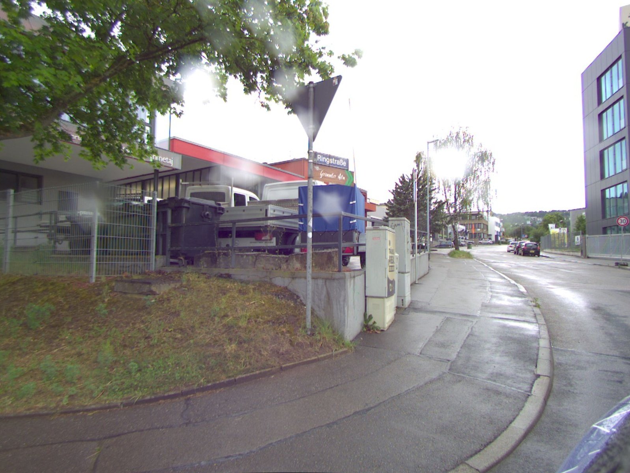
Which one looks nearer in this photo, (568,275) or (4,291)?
(4,291)

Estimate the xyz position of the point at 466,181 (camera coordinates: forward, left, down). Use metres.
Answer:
(39.56, -14.89, -5.22)

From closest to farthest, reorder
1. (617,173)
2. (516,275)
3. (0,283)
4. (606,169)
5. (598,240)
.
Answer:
(0,283)
(516,275)
(598,240)
(617,173)
(606,169)

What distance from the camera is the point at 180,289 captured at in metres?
5.38

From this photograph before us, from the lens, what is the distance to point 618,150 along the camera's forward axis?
42.1 m

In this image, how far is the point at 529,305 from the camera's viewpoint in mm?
7835

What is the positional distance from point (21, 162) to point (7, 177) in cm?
220

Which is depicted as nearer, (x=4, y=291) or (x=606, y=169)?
(x=4, y=291)

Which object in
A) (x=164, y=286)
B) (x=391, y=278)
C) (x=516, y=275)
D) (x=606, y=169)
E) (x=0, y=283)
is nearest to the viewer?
(x=164, y=286)

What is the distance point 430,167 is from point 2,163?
128 feet

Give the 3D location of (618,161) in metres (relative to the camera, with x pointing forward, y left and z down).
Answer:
(41.98, -31.02, -7.37)

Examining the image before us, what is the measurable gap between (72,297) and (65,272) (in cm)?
113

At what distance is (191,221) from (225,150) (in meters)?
20.8

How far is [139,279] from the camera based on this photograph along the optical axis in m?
5.69

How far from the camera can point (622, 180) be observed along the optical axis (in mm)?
41022

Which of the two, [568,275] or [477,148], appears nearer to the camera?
[568,275]

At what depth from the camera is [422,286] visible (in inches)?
410

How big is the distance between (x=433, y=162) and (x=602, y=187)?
1952 centimetres

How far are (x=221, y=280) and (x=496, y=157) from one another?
139 ft

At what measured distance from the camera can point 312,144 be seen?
481 centimetres

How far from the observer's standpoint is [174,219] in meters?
6.85

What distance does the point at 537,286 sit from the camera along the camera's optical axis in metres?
12.7

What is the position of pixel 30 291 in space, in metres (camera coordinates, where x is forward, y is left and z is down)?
(5.80, 4.40, 0.82)
